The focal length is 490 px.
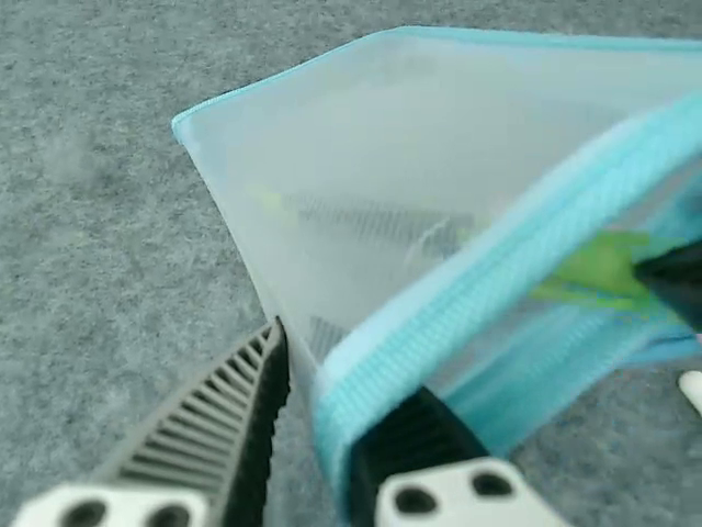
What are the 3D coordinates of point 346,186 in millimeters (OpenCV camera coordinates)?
(-2, -37, 219)

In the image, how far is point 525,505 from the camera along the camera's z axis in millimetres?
72

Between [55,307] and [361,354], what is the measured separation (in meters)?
0.161

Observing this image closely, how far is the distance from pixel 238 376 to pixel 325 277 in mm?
97

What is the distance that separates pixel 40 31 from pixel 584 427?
12.95 inches

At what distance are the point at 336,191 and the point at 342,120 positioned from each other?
43 mm

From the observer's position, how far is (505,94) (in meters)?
0.243

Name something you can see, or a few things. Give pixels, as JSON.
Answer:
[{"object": "green pen", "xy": [592, 276]}]

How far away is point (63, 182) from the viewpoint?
0.226m

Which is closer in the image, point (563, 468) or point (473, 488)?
point (473, 488)

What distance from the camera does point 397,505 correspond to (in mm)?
72

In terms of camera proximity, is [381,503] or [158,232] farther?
[158,232]

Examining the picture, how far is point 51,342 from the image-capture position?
7.67 inches

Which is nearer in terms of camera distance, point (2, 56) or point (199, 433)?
point (199, 433)

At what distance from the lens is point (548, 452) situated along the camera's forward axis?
0.583ft

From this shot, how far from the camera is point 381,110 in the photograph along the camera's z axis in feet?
0.792

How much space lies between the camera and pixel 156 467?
0.080 metres

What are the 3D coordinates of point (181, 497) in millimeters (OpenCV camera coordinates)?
(-24, 33, 71)
